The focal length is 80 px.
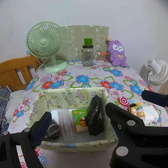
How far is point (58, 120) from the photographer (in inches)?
9.23

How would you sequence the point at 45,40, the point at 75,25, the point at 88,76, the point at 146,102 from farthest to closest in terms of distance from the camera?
the point at 75,25, the point at 88,76, the point at 45,40, the point at 146,102

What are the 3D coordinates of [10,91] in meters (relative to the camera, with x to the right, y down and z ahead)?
(-0.796, 0.065, 0.654)

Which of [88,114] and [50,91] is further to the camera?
[50,91]

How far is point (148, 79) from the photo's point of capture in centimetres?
66.8

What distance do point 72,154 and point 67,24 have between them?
70.7 centimetres

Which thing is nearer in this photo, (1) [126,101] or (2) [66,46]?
(1) [126,101]

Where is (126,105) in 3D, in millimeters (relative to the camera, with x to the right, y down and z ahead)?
(168, 84, 294)

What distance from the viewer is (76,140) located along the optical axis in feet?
0.630

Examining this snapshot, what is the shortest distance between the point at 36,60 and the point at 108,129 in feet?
2.184

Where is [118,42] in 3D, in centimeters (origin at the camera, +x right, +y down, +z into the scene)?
(27.5, -33.6, 57.4)

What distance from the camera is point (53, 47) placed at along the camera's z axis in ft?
1.292

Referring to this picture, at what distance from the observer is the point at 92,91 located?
9.17 inches

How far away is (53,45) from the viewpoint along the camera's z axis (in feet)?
1.249

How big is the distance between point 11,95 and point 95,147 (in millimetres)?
746

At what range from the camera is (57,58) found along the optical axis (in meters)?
0.645

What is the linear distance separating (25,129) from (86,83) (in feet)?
1.164

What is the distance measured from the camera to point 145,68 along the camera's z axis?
77.5 centimetres

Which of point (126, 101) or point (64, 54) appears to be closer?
point (126, 101)

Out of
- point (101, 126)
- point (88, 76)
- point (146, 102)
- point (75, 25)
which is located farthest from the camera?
point (75, 25)

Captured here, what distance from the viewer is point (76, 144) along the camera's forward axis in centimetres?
11.4

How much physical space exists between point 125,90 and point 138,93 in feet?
0.234

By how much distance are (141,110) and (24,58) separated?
82.2cm
